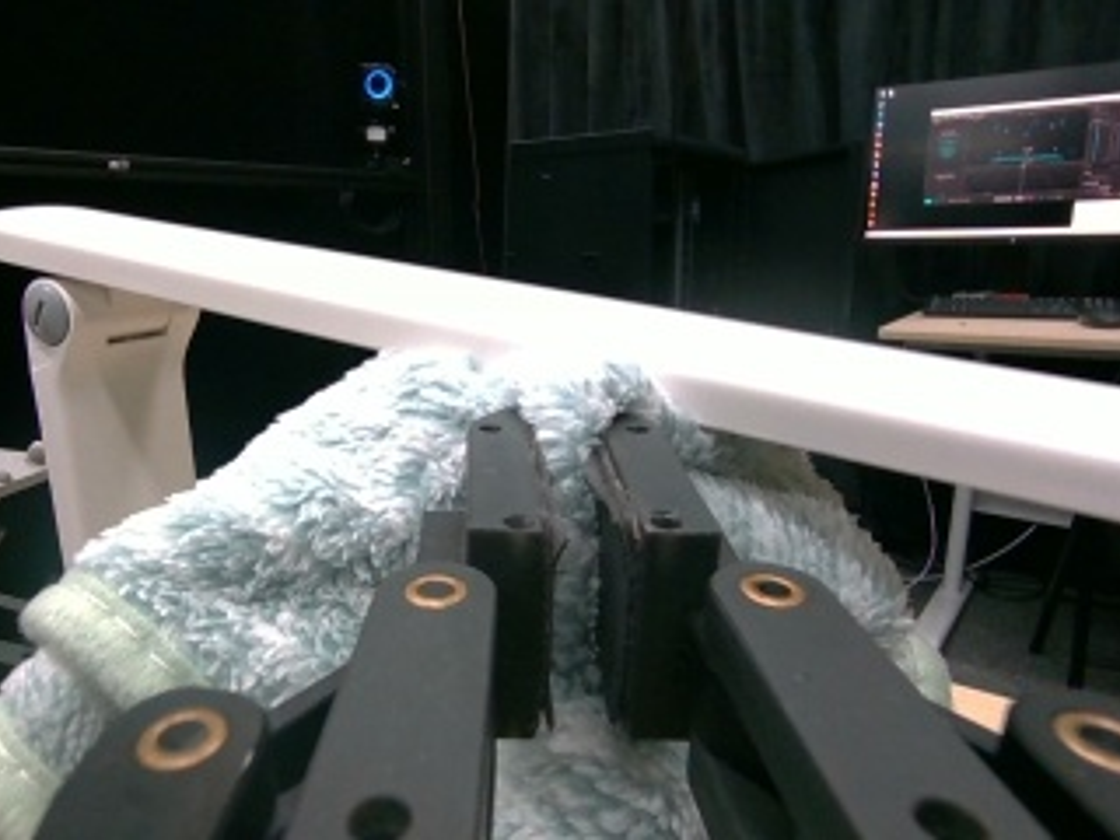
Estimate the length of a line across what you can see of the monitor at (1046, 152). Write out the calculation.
Actual size ~ 34.5 cm
Endpoints: (1045, 71), (1048, 235)
Size in the image = sqrt((1048 - 1045)**2 + (235 - 71)**2) = 164 px
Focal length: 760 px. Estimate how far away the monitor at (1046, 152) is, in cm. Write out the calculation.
Distance = focal length * actual size / size in the image = 760 * 34.5 / 164 = 159.9 cm
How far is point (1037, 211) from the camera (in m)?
1.639
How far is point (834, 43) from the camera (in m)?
2.030
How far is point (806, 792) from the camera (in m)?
0.053
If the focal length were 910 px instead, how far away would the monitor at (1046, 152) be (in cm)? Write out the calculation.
Distance = focal length * actual size / size in the image = 910 * 34.5 / 164 = 191.4 cm
